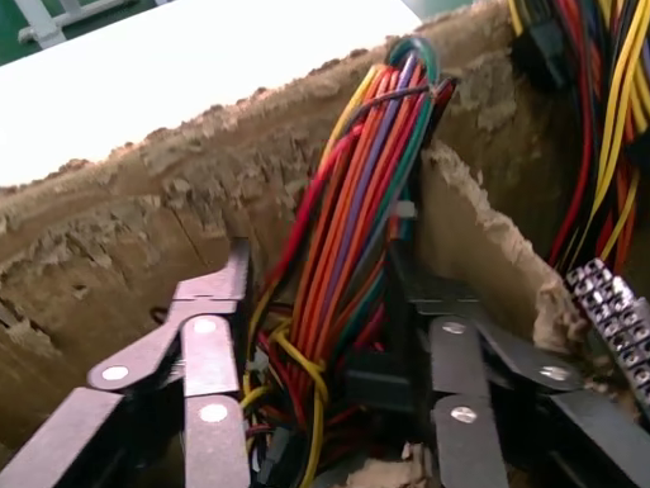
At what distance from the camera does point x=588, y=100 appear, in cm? ~16.2 centimeters.
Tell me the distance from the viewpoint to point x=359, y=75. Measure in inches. ~6.4 inches.
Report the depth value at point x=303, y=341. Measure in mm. ~167 millimeters.
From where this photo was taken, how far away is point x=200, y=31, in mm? ~725 millimeters.
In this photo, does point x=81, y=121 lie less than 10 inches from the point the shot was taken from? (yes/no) No.
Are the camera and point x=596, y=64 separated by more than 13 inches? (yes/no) No.
